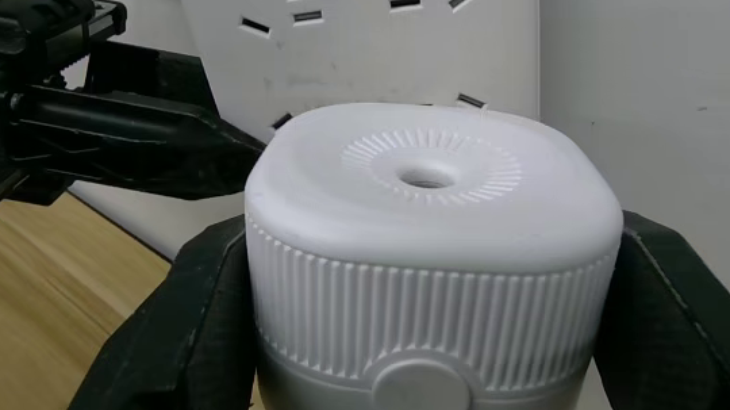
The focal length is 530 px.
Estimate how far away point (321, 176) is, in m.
0.08
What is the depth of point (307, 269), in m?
0.07
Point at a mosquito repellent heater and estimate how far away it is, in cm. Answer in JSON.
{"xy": [433, 238], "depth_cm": 6.6}
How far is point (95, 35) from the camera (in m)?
0.17
